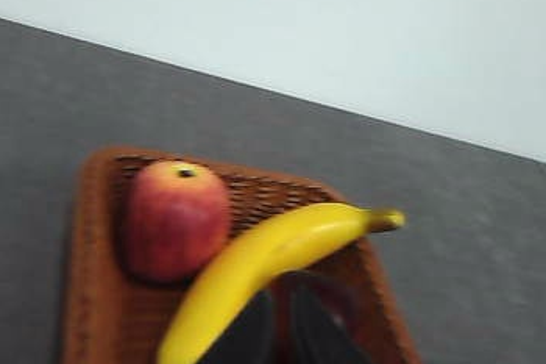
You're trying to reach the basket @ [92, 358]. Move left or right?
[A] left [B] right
A
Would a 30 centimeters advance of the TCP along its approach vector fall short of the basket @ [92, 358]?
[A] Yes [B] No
B
